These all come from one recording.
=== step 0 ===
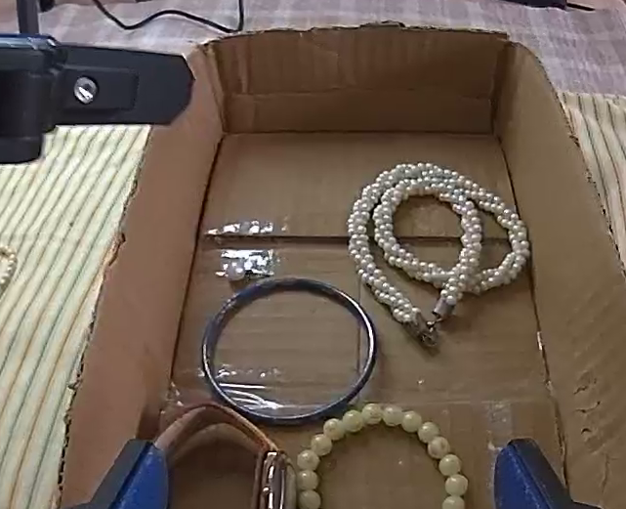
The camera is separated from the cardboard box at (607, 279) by 19 cm.
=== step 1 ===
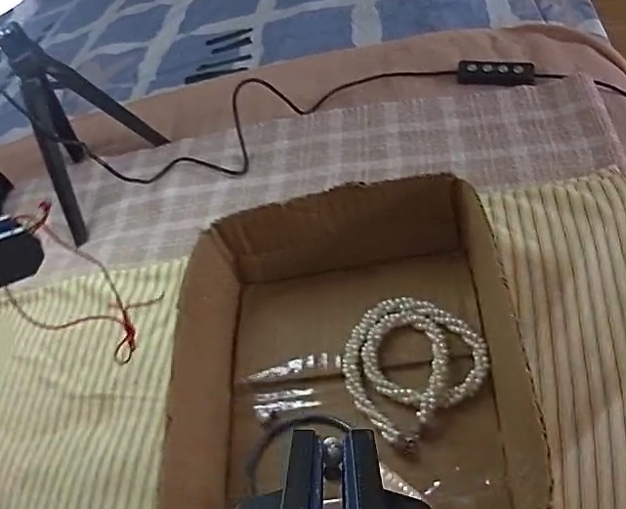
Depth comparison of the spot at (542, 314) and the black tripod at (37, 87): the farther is the black tripod at (37, 87).
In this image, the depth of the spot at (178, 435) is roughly 29 cm.
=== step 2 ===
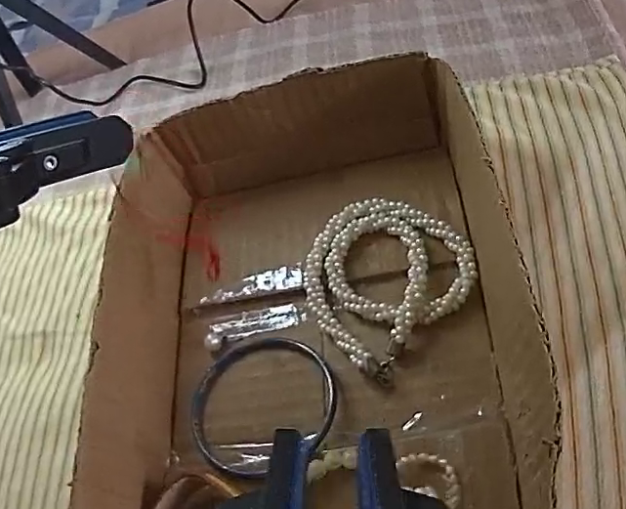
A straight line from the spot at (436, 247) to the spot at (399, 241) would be 2 cm long.
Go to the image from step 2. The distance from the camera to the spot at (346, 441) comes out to 25 cm.
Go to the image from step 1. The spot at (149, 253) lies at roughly 47 cm from the camera.
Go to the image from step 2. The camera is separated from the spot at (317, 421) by 26 cm.
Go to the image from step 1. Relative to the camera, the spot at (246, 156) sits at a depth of 51 cm.
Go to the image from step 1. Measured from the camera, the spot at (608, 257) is 34 cm away.
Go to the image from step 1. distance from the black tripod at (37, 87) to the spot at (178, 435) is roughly 34 cm
